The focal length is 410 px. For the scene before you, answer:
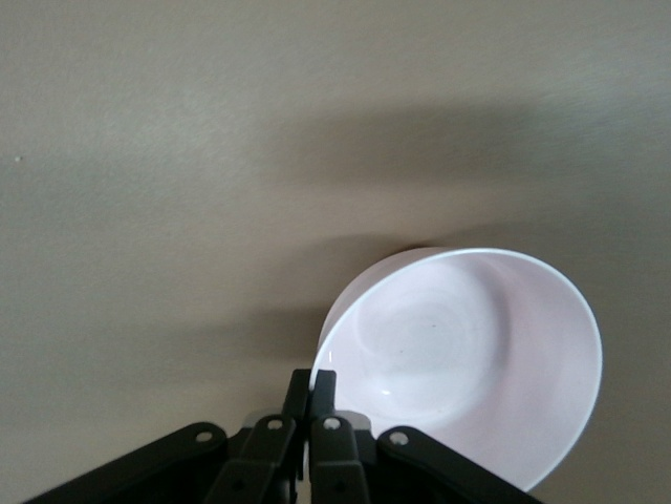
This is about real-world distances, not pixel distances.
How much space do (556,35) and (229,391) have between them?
22.1 cm

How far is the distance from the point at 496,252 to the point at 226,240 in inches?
4.60

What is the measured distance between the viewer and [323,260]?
19.0 centimetres

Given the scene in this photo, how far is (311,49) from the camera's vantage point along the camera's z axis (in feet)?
0.545

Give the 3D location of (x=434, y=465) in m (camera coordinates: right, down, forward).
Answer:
(0.023, 0.051, 0.099)

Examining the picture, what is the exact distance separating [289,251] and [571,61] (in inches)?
5.70

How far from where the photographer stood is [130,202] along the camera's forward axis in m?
0.183

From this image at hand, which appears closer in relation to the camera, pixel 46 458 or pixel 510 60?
pixel 510 60

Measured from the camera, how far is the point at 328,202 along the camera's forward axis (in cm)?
18.3

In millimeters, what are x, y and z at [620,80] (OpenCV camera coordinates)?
(118, -74, 169)

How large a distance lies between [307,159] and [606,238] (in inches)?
5.61

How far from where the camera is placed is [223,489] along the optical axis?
0.085m

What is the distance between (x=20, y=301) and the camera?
0.196 m

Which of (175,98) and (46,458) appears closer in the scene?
(175,98)

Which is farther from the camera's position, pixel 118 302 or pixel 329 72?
pixel 118 302

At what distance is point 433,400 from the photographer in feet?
0.674

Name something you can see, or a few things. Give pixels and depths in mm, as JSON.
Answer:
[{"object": "pink bowl", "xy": [472, 357], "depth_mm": 200}]

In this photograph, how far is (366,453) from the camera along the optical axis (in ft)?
0.366
